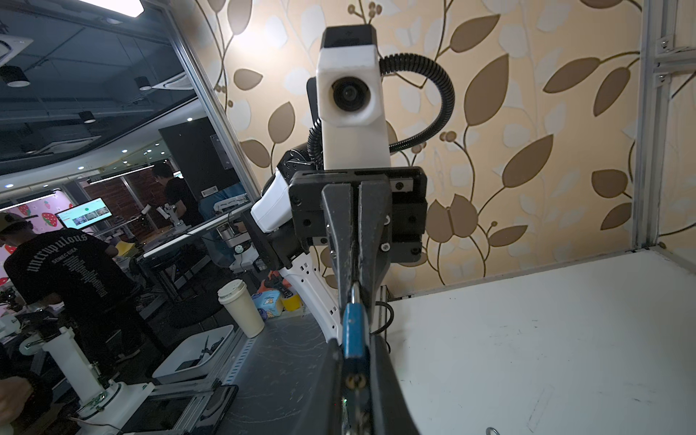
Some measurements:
the surface at (174, 374) camera depth: 45.1in
farther item, the surface at (393, 259) vs the surface at (623, 131): The surface at (623, 131)
the surface at (595, 137) depth: 24.1in
camera depth of the surface at (551, 303): 23.5in
